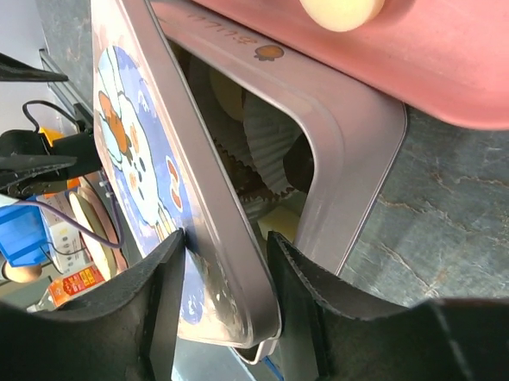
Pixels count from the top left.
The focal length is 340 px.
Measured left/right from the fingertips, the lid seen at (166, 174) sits 26 mm left.
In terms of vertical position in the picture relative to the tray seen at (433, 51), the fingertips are further down.
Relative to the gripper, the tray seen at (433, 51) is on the right.
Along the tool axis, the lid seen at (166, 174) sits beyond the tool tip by 21 mm.
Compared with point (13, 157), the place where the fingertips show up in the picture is lower.
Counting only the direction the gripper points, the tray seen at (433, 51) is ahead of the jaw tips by 33 mm.
